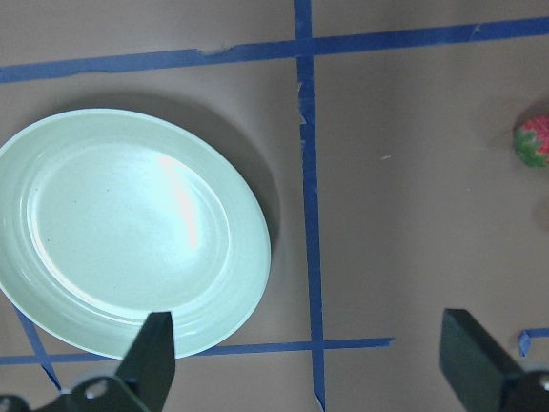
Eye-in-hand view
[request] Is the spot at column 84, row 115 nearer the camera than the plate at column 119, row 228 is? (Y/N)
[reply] Y.
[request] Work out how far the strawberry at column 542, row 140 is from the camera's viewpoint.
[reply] About 26.1cm.
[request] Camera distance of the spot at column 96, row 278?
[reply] About 33.3cm.
